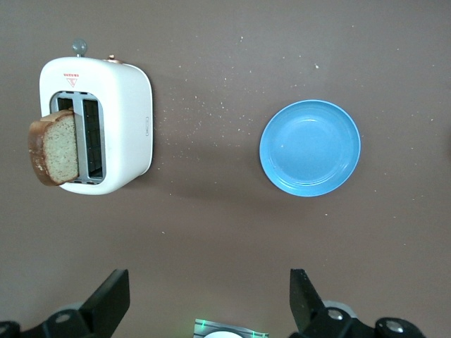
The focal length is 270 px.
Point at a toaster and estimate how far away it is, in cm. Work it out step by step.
Pixel: (107, 93)
Opposite edges: (94, 59), (98, 195)
Size in the image = √((98 - 94)² + (195 - 59)²) = 136 px
Physical size ≈ 21.6 cm
Distance from the camera = focal length · physical size / size in the image = 270 · 21.6 / 136 = 42.9 cm
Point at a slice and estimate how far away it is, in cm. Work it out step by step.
Pixel: (52, 137)
Opposite edges: (50, 114), (55, 184)
Size in the image = √((55 - 50)² + (184 - 114)²) = 70 px
Physical size ≈ 10.3 cm
Distance from the camera = focal length · physical size / size in the image = 270 · 10.3 / 70 = 39.7 cm
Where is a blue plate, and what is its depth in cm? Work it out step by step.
Pixel: (311, 140)
Opposite edges: (260, 148), (360, 148)
Size in the image = 360 - 260 = 100 px
Physical size ≈ 19.6 cm
Distance from the camera = focal length · physical size / size in the image = 270 · 19.6 / 100 = 52.9 cm
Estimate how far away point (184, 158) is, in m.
0.600
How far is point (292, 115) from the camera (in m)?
0.543
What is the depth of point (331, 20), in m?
0.502
